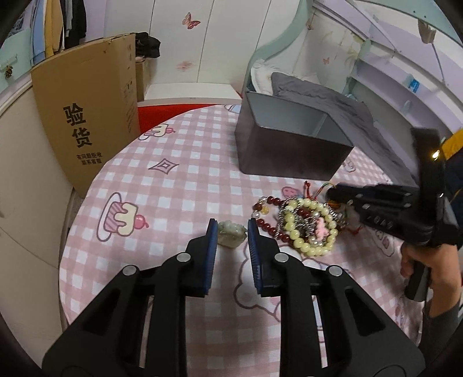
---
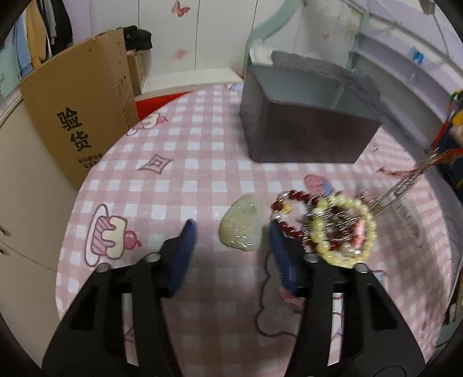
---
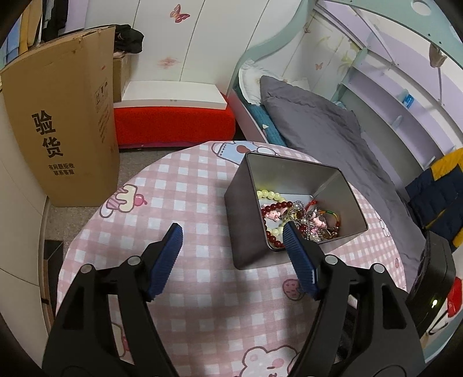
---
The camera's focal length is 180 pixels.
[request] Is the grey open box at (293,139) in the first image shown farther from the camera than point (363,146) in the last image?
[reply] no
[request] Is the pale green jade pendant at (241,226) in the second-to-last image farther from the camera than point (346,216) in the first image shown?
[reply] no
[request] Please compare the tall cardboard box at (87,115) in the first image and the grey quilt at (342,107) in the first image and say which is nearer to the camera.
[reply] tall cardboard box
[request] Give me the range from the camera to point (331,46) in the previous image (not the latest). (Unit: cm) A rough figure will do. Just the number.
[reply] 113
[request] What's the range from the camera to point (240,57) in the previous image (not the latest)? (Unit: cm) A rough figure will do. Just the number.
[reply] 114
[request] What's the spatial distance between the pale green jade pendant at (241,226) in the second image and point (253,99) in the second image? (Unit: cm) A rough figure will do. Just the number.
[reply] 11
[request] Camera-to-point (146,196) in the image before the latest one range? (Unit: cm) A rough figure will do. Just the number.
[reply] 14
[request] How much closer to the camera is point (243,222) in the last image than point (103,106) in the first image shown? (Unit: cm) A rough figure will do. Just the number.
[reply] 37
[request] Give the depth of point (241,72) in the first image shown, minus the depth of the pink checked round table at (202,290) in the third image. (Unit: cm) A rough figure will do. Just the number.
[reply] 111
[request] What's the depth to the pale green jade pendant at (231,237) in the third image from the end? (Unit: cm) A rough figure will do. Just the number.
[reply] 14
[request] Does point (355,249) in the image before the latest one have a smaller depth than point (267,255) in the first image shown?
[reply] no
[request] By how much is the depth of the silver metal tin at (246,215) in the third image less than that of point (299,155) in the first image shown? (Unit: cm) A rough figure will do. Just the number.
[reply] 5
